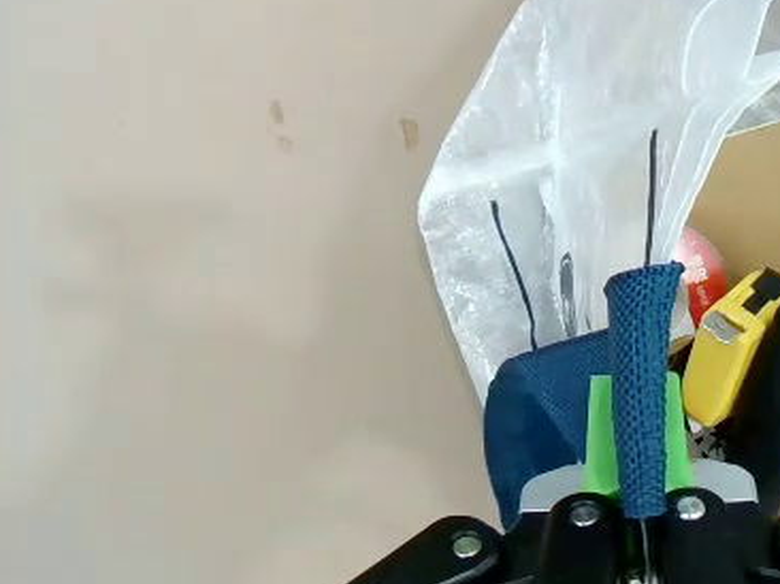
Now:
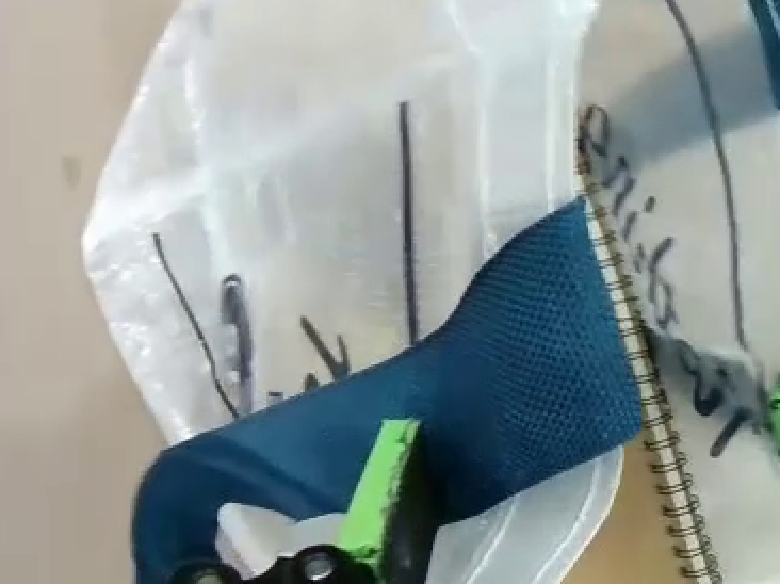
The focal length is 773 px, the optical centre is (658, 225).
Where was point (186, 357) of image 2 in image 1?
[508, 315]
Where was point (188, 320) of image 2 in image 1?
[515, 282]
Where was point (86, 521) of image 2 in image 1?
[384, 453]
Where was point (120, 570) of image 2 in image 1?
[407, 501]
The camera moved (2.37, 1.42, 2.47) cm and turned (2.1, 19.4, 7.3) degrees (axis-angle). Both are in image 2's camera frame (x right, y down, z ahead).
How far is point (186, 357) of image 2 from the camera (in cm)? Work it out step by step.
Same point in image 1: (508, 315)
Lens distortion: too large to triangulate
Depth by eye ≈ 27.3 cm
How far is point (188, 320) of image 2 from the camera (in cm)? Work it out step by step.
Same point in image 1: (515, 282)
Lens distortion: too large to triangulate
Depth by eye ≈ 27.4 cm
